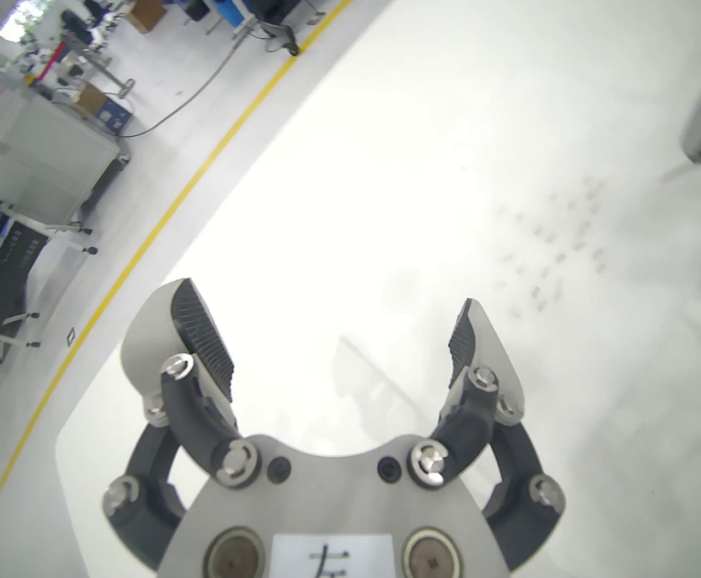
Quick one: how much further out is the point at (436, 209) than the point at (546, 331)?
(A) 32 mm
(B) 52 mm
(B) 52 mm

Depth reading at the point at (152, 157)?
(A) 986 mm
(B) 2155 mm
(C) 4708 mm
(B) 2155 mm

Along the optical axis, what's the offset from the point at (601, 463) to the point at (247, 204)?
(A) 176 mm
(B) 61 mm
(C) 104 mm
(A) 176 mm

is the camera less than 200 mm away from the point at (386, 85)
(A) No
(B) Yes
(A) No

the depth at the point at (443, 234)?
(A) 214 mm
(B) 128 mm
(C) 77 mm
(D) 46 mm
(A) 214 mm

